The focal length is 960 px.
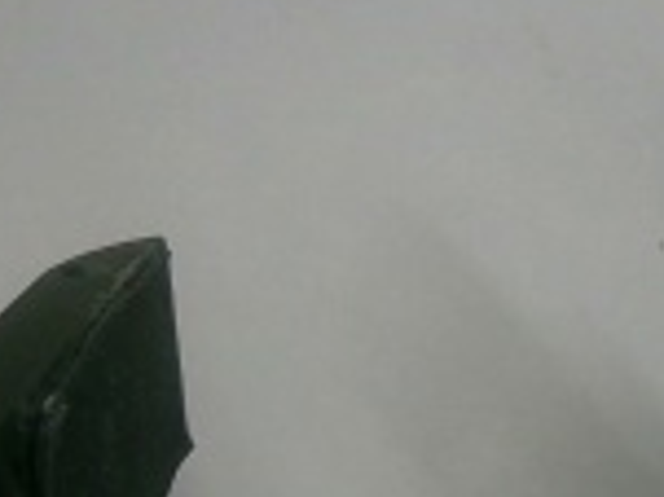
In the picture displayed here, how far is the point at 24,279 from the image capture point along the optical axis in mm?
171

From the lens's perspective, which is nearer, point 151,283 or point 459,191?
point 151,283

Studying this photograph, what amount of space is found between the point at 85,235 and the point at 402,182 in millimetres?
56

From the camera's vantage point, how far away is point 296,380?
0.15 meters

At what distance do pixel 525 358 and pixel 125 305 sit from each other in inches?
2.86

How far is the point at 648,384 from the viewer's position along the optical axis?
13.5 cm

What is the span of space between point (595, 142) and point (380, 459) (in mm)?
64

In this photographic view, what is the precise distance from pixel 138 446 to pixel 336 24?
0.11 meters

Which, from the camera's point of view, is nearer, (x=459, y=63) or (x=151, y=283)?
(x=151, y=283)

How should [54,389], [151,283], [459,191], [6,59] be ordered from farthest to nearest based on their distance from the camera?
[6,59] > [459,191] > [151,283] > [54,389]

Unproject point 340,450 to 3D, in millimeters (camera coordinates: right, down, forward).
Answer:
(2, 30, 142)

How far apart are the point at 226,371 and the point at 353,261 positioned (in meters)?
0.03

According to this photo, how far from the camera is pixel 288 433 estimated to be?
5.71 inches

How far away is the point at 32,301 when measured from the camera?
3.48 inches

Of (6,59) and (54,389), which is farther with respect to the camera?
(6,59)

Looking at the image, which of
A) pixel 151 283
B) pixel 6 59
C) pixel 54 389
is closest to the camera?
pixel 54 389

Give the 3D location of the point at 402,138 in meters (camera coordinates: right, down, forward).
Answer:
(0.013, -0.019, 0.168)

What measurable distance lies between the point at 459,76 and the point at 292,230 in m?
0.04

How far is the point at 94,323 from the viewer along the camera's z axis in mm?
83

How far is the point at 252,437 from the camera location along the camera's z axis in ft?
0.48

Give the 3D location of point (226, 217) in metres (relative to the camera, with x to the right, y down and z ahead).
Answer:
(-0.017, -0.005, 0.168)

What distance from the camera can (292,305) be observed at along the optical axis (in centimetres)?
15.6

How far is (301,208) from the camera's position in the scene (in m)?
0.17
